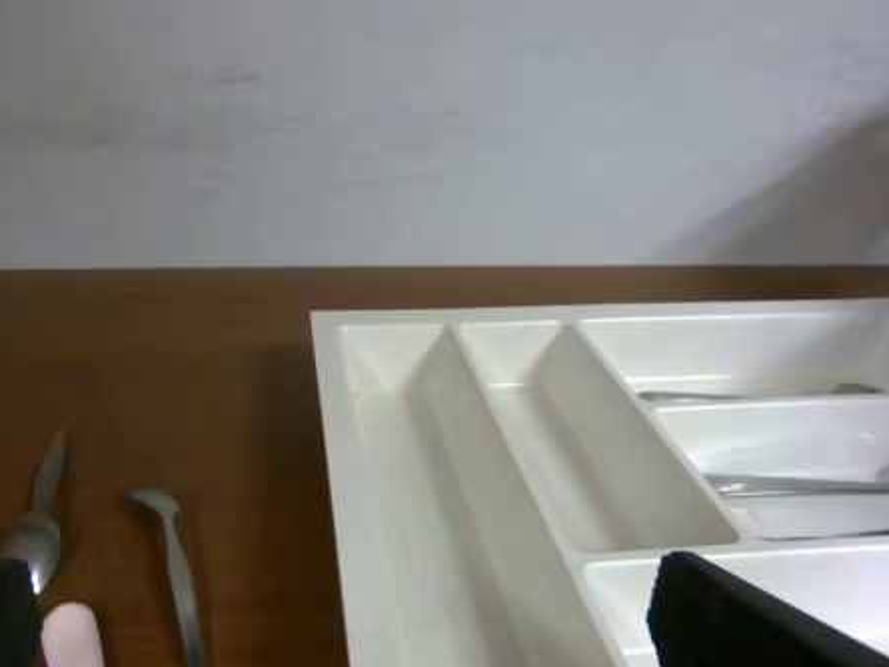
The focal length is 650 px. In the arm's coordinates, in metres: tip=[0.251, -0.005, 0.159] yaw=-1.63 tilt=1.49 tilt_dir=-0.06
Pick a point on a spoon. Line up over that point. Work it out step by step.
Spoon: at (30, 542)
Where the gripper would land: below the picture
Offset right in the picture ≈ -0.145 m
Offset up in the picture ≈ 0.154 m
Picture right, in the arm's axes = (cos(yaw), sin(yaw)) = (cos(-1.63), sin(-1.63)) = (-0.059, -0.998)
Picture up, in the arm's axes = (-sin(yaw), cos(yaw)) = (0.998, -0.059)
Move = offset right · picture right + offset up · picture up = -0.145 · (-0.059, -0.998) + 0.154 · (0.998, -0.059) = (0.162, 0.136) m
New position = tip + move = (0.251, -0.005) + (0.162, 0.136) = (0.413, 0.131) m
Length of the move = √(0.162² + 0.136²) = 0.212 m
Lined up to begin with (within 0.02 m)? 0.212 ≥ 0.02, so no
